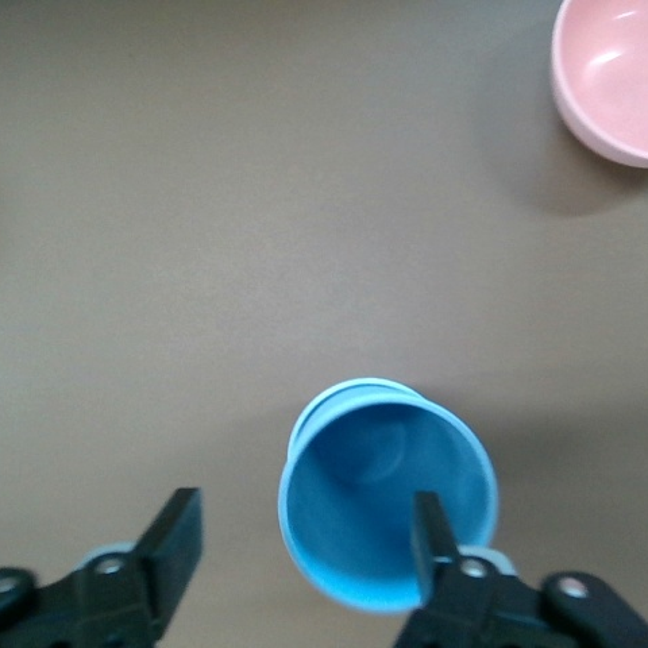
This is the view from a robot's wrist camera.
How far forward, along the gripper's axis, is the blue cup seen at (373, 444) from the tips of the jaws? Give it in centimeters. 17.3 centimeters in the pointing direction.
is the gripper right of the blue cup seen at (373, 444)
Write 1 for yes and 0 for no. 0
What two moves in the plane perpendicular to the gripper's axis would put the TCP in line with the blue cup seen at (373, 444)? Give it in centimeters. Move the gripper 3.1 centimeters to the right and 3.8 centimeters down.
